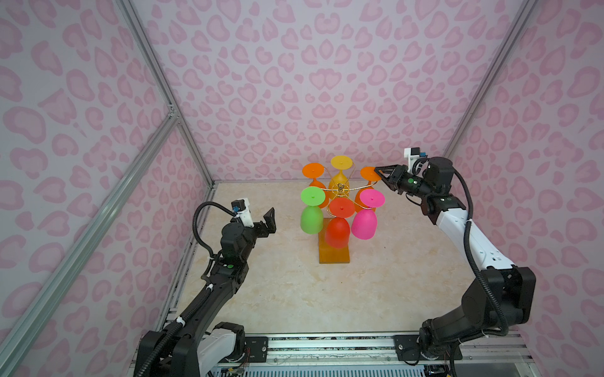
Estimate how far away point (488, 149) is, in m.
0.910
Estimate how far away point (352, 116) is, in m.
0.997
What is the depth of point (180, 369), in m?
0.393
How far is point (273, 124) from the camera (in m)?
1.019
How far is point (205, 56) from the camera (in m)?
0.819
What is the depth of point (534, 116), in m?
0.724
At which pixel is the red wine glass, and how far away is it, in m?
(338, 228), 0.740 m
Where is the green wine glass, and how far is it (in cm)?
(312, 214), 77.1 cm
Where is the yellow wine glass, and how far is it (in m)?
(339, 187), 0.755 m
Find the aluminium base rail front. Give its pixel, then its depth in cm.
(507, 352), 74.3 cm
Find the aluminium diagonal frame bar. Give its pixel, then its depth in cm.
(169, 121), 88.8 cm
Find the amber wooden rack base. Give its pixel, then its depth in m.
(327, 254), 0.941 m
